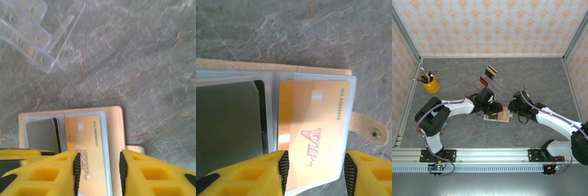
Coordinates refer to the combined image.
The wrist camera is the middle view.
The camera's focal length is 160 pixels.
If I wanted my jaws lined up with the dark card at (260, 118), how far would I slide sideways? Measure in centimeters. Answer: It comes to 3.6 centimeters left.
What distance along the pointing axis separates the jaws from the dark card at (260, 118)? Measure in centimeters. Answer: About 1.6 centimeters.
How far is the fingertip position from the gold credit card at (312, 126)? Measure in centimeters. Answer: It measures 2.7 centimeters.
